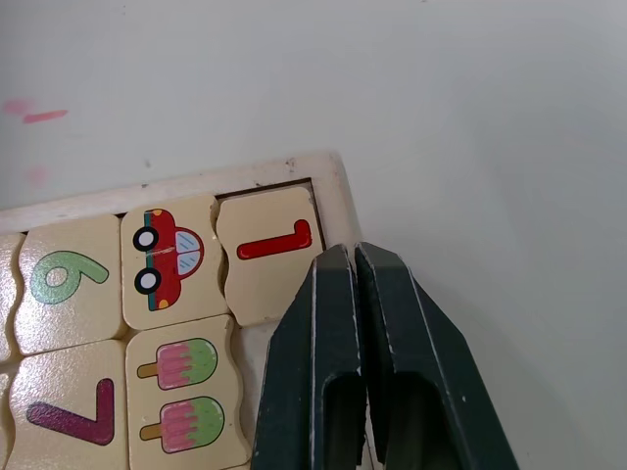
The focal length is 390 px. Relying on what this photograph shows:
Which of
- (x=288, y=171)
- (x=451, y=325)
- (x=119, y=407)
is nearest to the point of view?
(x=451, y=325)

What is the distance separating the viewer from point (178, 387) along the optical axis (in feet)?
0.314

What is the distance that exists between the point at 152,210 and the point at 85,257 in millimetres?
22

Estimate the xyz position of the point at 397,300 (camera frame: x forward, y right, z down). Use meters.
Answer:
(0.072, 0.015, 0.012)

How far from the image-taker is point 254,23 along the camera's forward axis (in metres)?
0.141

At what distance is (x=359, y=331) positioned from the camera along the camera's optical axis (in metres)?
0.065

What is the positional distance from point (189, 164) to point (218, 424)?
0.247ft

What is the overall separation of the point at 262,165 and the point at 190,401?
0.224 feet

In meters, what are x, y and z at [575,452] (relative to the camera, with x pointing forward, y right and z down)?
(0.092, 0.062, 0.052)

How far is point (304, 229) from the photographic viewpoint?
10.9 cm

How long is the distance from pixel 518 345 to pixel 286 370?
7.1 cm

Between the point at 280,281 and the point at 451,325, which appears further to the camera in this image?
the point at 280,281

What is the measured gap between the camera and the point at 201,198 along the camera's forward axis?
4.49 inches

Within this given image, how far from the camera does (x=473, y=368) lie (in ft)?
0.202

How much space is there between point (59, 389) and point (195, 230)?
0.052 meters

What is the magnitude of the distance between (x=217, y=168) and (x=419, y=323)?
80 millimetres

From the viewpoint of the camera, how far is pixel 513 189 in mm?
117

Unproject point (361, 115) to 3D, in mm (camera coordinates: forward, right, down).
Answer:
(126, 15, -39)

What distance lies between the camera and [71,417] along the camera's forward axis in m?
0.094

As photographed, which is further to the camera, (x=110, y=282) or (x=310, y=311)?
(x=110, y=282)

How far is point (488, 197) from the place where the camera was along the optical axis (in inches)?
4.56

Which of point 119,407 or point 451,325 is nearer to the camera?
point 451,325

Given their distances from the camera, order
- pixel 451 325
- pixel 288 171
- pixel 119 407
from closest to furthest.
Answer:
pixel 451 325 → pixel 119 407 → pixel 288 171
